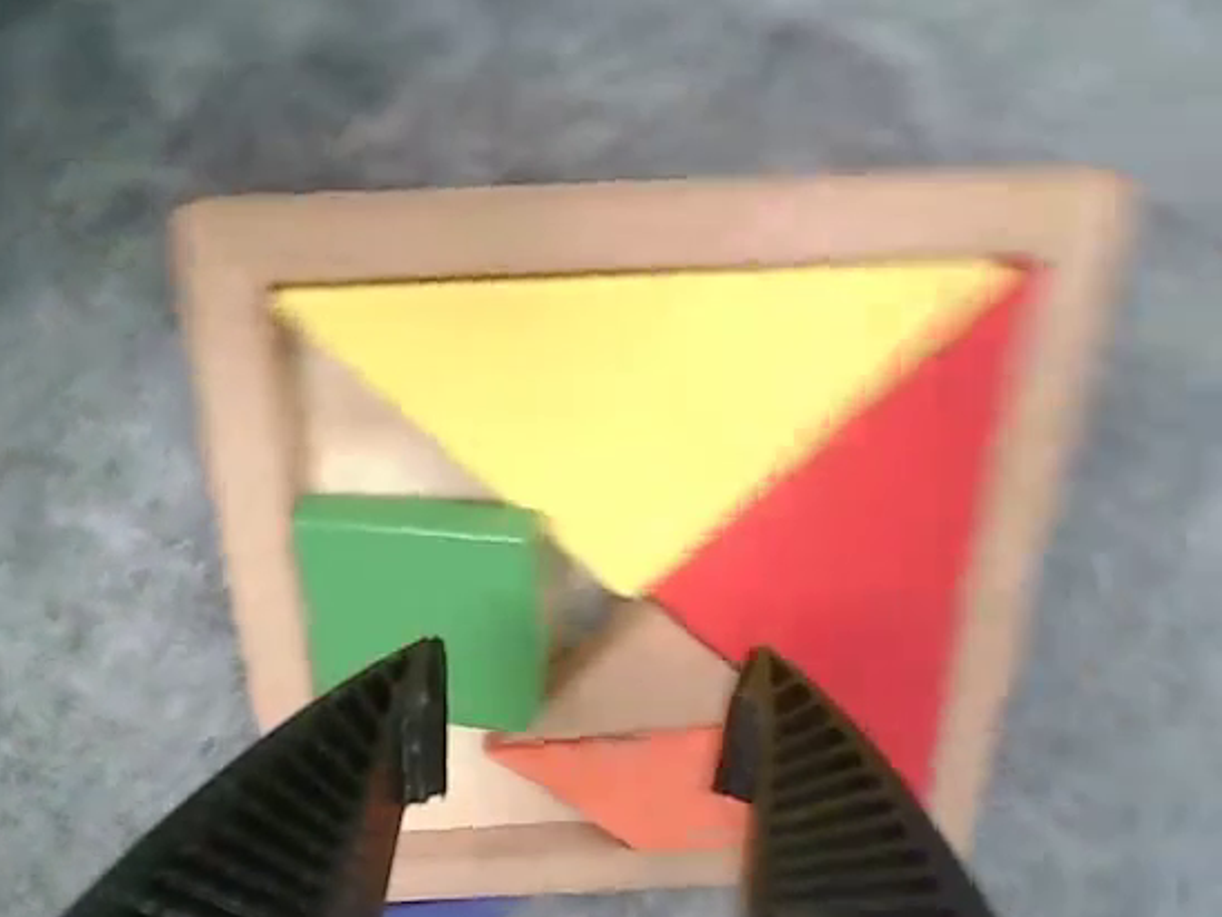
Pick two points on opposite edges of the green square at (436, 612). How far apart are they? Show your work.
Physical span ≈ 3.8 cm
Edges: (304, 605), (547, 618)
Span in pixels = √((547 - 304)² + (618 - 605)²) = 243 px
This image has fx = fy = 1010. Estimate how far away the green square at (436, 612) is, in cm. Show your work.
Distance = focal length × physical span / span in pixels = 1010 × 3.8 / 243 = 15.8 cm
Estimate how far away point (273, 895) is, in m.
0.087
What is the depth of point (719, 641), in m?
0.163
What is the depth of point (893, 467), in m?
0.152
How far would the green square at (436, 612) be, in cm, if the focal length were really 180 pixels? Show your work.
Distance = focal length × physical span / span in pixels = 180 × 3.8 / 243 = 2.8 cm
